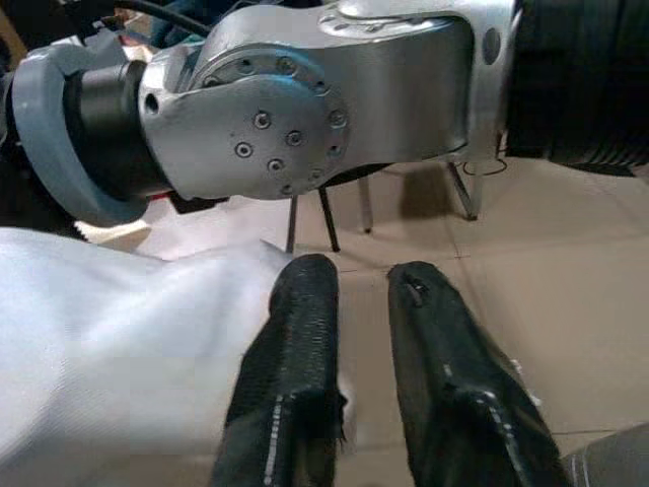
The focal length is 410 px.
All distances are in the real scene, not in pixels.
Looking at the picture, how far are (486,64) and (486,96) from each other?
0.010 metres

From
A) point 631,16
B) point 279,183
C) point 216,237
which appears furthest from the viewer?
point 216,237

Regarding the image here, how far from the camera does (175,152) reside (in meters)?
0.145

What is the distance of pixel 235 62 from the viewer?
12.8cm

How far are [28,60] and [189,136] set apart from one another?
0.189 ft

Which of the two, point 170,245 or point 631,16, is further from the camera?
point 170,245

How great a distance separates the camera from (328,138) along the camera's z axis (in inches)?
5.51

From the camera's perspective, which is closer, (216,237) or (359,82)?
(359,82)

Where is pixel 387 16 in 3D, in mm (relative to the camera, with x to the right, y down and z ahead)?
(18, -71, 128)

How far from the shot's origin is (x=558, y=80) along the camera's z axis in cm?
12.4

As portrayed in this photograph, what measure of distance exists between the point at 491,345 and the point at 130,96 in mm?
139

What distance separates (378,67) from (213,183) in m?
0.072

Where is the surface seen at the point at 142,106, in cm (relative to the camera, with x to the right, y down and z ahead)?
(-6.4, -4.7, 13.9)

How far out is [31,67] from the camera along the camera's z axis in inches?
5.27

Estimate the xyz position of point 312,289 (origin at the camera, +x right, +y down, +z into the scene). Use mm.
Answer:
(-3, 9, 79)

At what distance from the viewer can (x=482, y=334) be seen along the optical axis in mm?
68

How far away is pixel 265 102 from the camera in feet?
0.428

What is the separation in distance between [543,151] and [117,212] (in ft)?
0.522

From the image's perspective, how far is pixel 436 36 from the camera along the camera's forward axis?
12.0cm

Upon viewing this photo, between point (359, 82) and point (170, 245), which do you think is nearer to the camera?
point (359, 82)

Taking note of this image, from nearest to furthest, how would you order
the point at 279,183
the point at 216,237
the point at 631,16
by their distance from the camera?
the point at 631,16 → the point at 279,183 → the point at 216,237

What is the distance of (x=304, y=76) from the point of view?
0.419 feet
